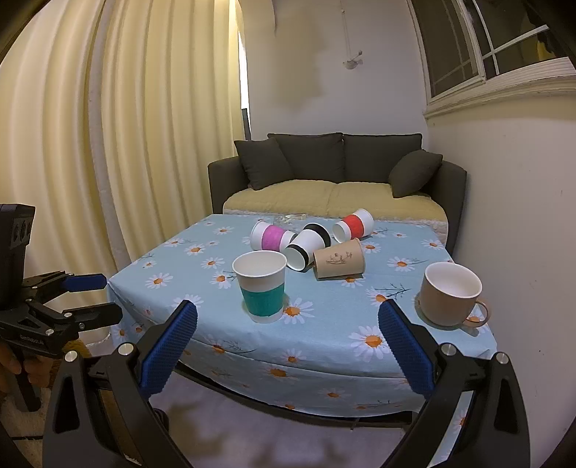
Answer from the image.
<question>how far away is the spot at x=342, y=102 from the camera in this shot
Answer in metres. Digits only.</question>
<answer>1.41</answer>
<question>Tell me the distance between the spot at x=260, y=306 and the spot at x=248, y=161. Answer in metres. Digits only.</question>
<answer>1.11</answer>
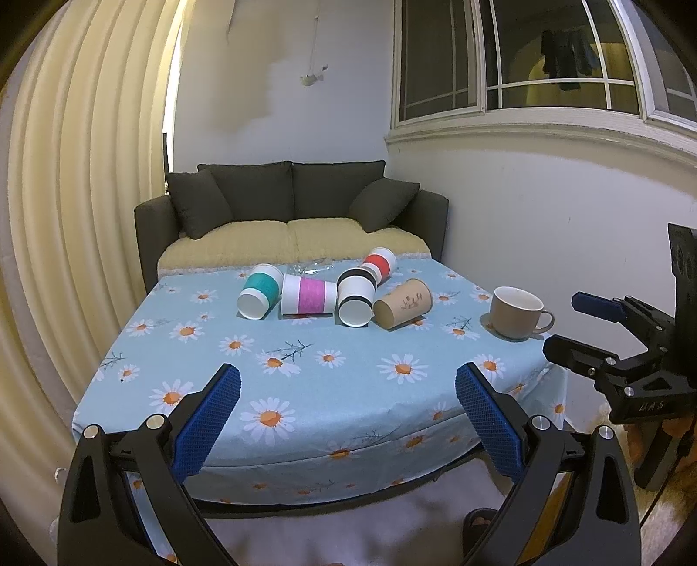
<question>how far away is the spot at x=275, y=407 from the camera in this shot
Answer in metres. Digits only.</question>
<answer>0.27</answer>
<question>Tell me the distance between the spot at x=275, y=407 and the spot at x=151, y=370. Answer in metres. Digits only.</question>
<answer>0.20</answer>
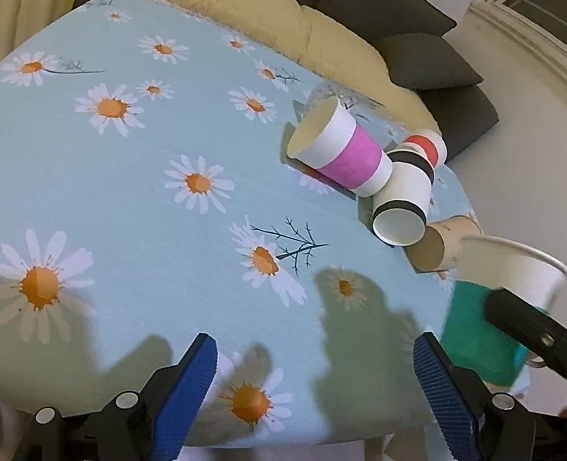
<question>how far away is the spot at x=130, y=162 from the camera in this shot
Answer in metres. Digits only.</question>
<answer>0.20</answer>
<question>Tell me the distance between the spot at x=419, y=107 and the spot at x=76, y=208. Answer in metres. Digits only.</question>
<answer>1.03</answer>
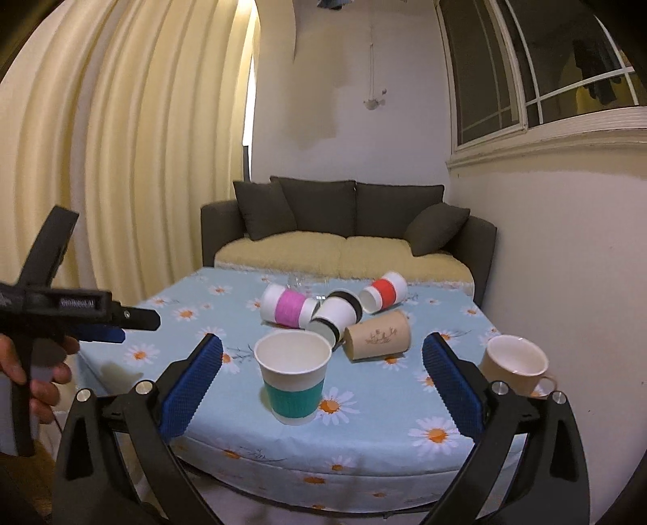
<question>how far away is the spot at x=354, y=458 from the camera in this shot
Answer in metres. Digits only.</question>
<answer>0.20</answer>
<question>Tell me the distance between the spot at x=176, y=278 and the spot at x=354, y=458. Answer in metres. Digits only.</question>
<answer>1.24</answer>
